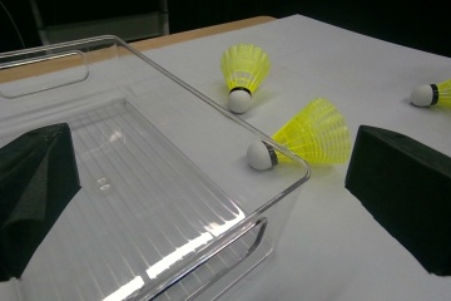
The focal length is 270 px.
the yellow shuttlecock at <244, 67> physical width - 0.048 m
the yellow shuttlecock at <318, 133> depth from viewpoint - 0.224 m
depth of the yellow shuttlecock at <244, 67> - 0.320 m
